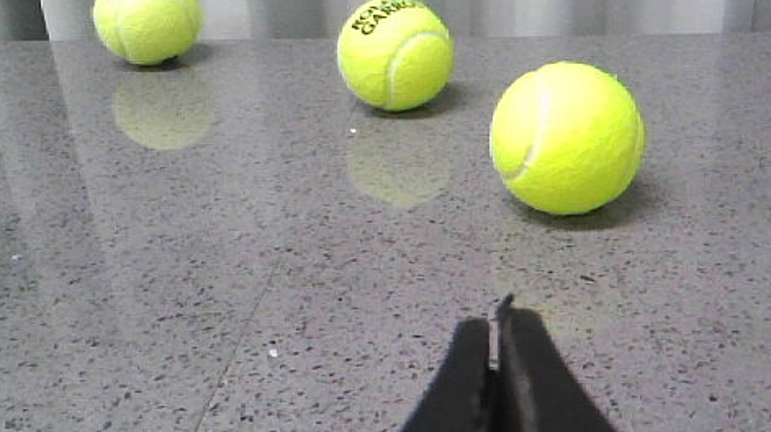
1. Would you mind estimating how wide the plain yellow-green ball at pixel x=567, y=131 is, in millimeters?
About 65 millimeters.
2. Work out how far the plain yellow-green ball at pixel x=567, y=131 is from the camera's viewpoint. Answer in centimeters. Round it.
Roughly 33 centimeters from the viewpoint.
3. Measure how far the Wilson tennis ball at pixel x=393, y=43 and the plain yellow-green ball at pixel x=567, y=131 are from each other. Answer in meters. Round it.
approx 0.16 meters
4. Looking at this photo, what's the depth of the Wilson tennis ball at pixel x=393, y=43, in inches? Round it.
Around 18 inches.
